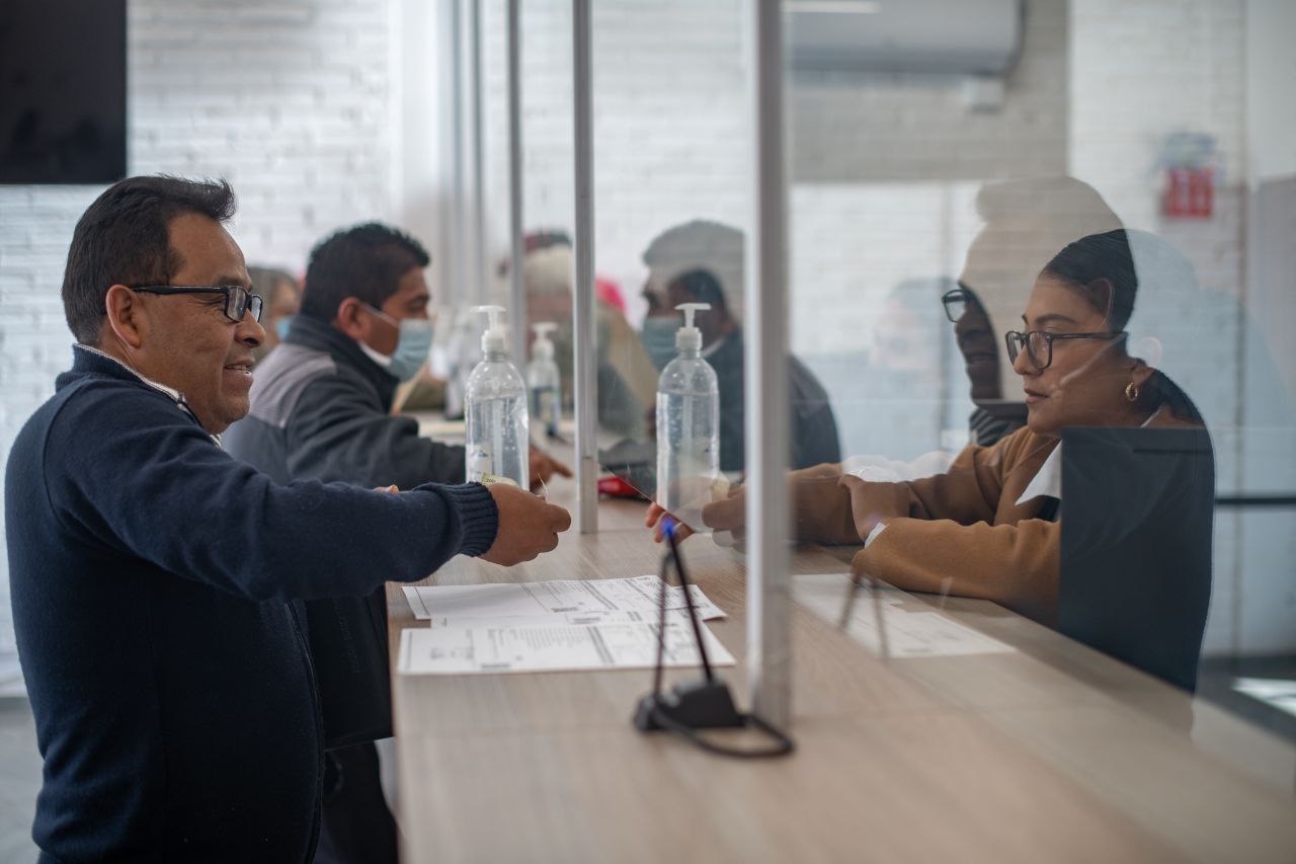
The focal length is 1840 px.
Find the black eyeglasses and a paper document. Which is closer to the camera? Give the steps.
Black eyeglasses: pixel (231, 294), depth ~ 179.2 cm
Paper document: pixel (552, 646), depth ~ 156.8 cm
Comparison: 156.8 < 179.2
Closer to the camera: paper document
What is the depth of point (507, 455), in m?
2.267
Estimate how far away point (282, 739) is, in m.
1.701
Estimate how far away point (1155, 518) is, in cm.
161.7
